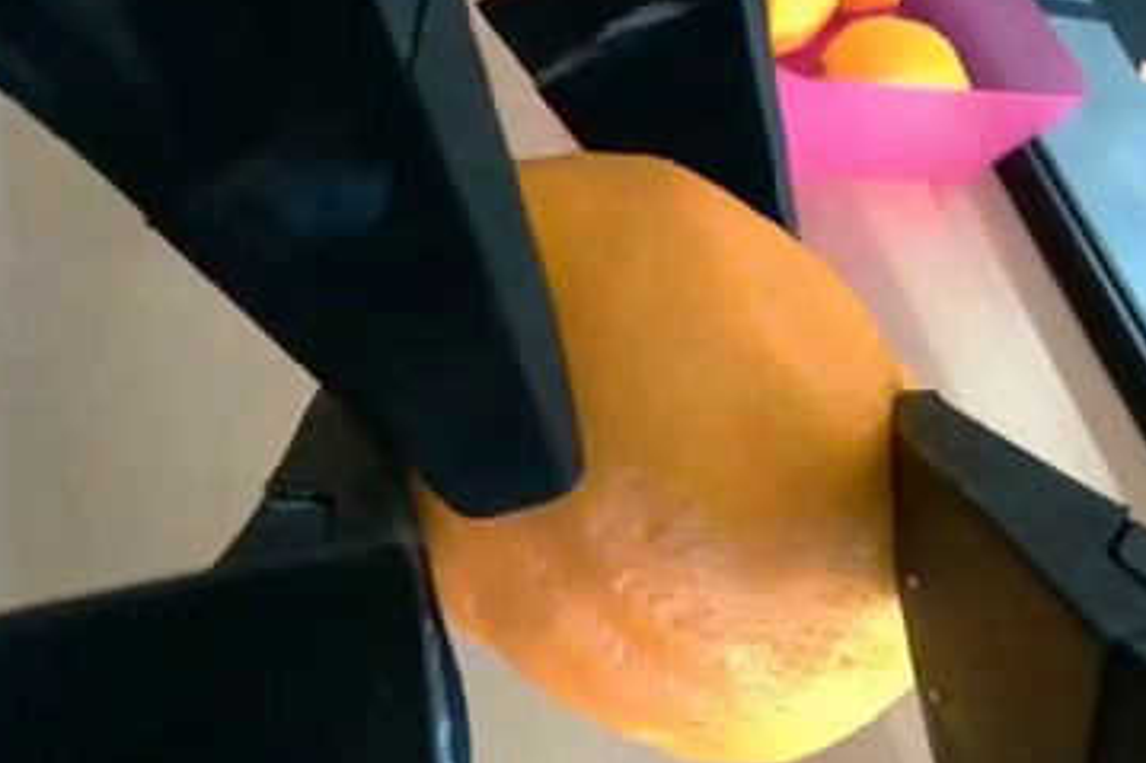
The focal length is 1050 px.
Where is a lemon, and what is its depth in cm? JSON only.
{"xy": [671, 547], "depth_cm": 9.2}
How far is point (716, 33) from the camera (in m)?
0.161
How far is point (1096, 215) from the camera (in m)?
2.147
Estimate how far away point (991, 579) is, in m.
0.077
